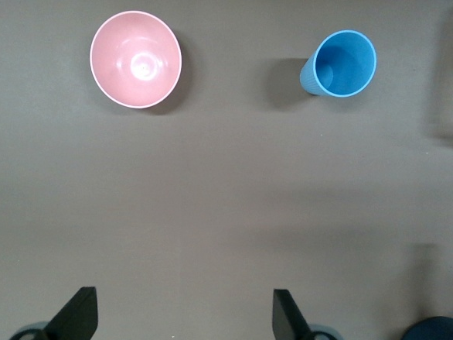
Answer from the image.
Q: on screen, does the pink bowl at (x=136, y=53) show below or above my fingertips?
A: above
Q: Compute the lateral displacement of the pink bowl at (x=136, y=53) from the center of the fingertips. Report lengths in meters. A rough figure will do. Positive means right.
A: -0.10
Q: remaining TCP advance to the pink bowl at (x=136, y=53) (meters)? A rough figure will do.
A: 0.34
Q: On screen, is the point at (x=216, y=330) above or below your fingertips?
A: below
